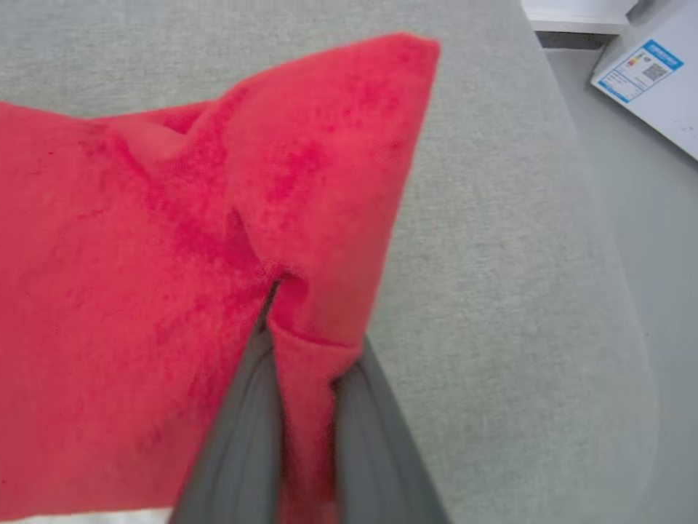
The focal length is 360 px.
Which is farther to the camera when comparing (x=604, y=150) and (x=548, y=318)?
(x=604, y=150)

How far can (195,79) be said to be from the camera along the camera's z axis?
0.546 ft

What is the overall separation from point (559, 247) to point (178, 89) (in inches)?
8.35

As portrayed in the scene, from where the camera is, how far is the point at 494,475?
16.1 cm

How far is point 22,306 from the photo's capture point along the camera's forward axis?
116mm

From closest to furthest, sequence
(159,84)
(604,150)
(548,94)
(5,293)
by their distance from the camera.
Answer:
(5,293), (159,84), (548,94), (604,150)

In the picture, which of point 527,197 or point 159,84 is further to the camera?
point 527,197

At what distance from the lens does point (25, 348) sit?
4.41 inches

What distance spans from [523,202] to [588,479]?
0.446 feet

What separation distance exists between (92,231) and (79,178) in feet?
0.08

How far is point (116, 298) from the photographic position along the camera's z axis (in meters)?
0.12

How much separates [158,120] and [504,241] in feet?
0.58

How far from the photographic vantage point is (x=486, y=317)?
17.9 centimetres

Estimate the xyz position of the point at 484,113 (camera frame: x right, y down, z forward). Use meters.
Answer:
(0.076, -0.085, 0.211)

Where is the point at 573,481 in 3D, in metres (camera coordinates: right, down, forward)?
(0.101, 0.099, 0.170)

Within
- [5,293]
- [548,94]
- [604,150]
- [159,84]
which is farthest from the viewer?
[604,150]

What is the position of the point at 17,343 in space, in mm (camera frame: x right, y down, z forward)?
(-120, 30, 112)

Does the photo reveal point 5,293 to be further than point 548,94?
No

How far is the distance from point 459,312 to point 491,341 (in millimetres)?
20

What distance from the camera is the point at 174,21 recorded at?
0.17 meters

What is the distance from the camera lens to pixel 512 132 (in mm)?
213

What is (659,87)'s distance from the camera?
0.67 metres

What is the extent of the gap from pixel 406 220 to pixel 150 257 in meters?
0.12
